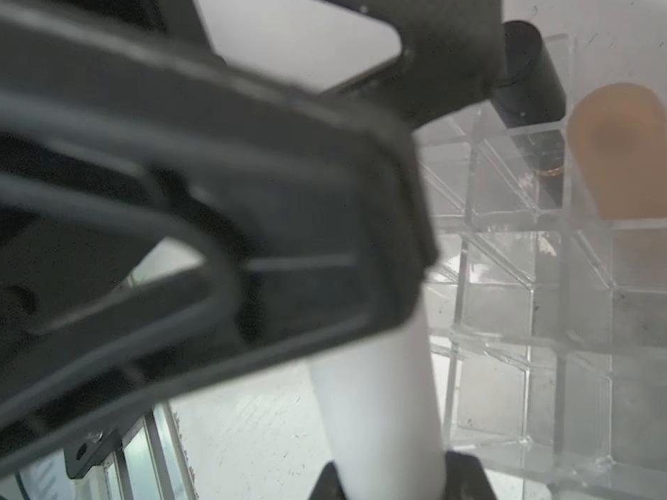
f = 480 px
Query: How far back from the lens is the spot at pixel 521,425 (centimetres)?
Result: 16.6 centimetres
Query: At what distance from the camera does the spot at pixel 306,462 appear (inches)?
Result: 8.5 inches
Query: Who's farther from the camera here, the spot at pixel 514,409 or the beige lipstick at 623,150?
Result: the spot at pixel 514,409
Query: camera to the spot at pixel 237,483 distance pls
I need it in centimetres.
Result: 23.5 centimetres
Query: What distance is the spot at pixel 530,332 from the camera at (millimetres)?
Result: 172 millimetres
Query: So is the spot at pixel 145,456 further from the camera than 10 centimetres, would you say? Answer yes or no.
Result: yes
